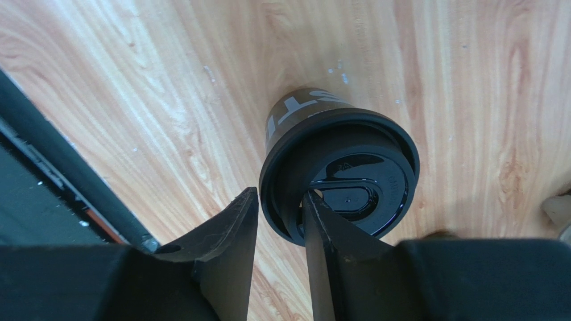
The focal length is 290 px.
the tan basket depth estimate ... Tan basket not found.
takeout coffee (x, y) ... x=338, y=178
distance from camera to pixel x=357, y=297 ... 5.2 cm.
